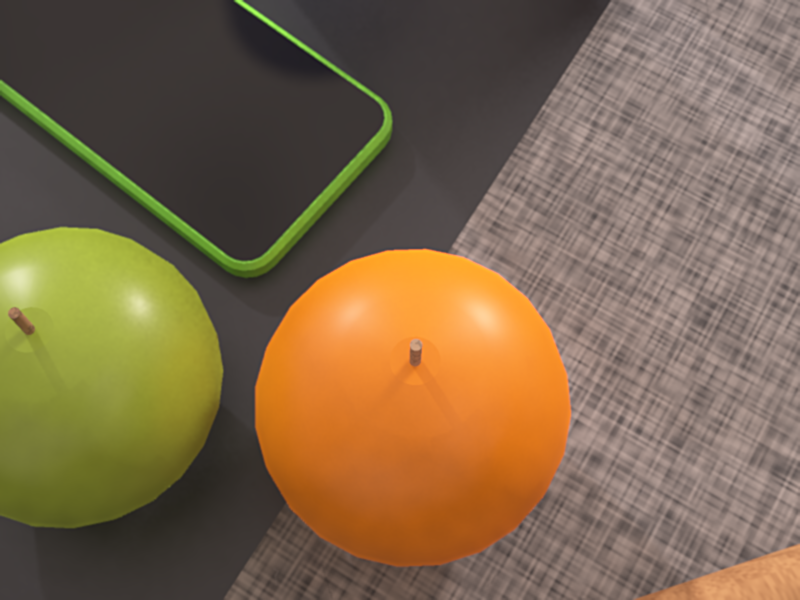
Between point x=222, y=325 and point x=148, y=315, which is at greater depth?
point x=222, y=325
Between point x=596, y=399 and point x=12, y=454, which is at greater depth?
point x=596, y=399
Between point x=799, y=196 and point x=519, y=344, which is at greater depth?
point x=799, y=196
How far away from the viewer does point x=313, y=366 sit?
about 9.2 inches
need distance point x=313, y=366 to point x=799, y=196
about 6.6 inches
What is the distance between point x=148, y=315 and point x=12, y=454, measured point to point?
about 1.6 inches
